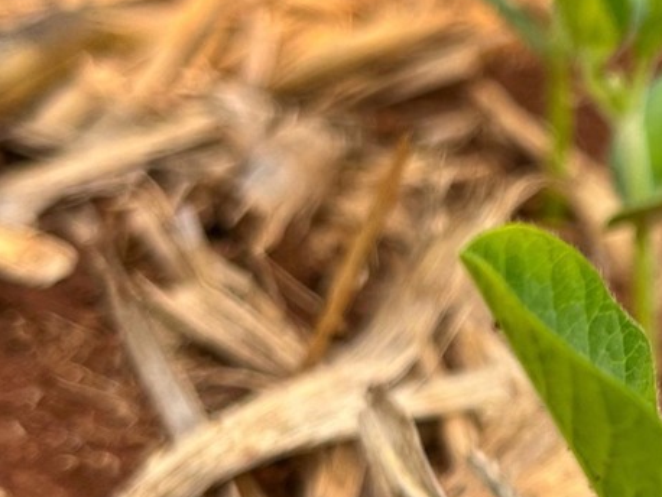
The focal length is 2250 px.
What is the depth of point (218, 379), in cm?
29.7
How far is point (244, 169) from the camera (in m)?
0.328
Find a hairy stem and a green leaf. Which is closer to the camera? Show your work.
Hairy stem: pixel (636, 194), depth ≈ 29.8 cm
Green leaf: pixel (613, 418), depth ≈ 18.5 cm
Comparison: 18.5 < 29.8
Answer: green leaf
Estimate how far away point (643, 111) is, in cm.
30.6
